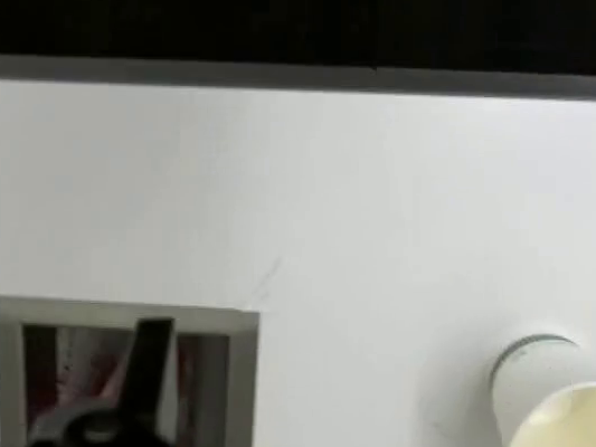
depth of pixel [342, 258]
Answer:
about 0.483 m
Figure out whether pixel [64, 192] or pixel [467, 64] is nearer the camera.
Answer:
pixel [64, 192]
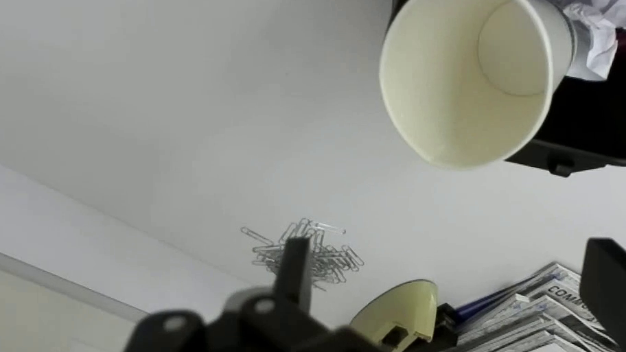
depth of pixel [312, 77]
Answer:
about 0.466 m
Figure out whether pixel [333, 293] or pixel [62, 181] is nearer the camera.
Answer:
pixel [62, 181]
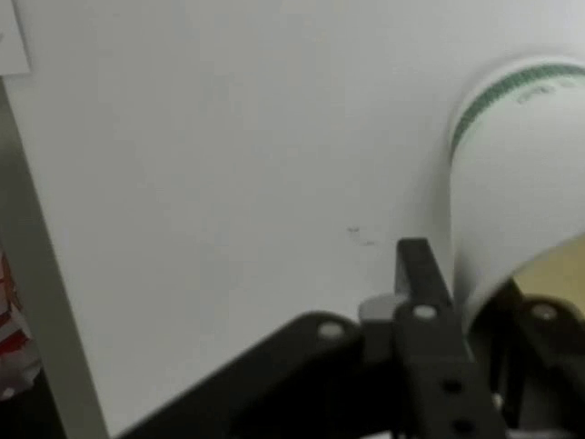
depth of the white paper cup at pixel [580, 155]
Answer:
about 0.147 m
Figure out whether pixel [24, 357] or pixel [505, 386] is nearer the camera.
Answer:
pixel [505, 386]
